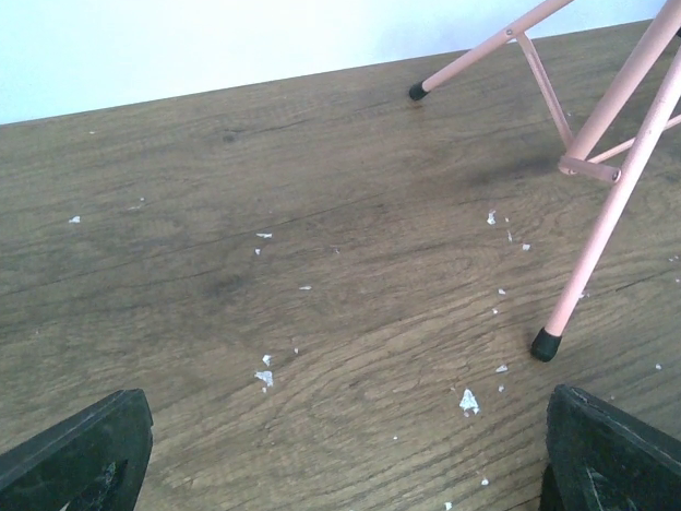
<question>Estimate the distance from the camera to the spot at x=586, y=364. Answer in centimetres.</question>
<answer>36 centimeters</answer>
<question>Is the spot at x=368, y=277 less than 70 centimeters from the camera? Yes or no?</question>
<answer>yes</answer>
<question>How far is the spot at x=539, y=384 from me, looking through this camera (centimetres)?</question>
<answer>35 centimeters</answer>
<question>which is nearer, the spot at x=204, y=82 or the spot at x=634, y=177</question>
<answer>the spot at x=634, y=177</answer>
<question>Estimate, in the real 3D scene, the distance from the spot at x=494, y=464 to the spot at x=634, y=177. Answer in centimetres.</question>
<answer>23 centimeters</answer>
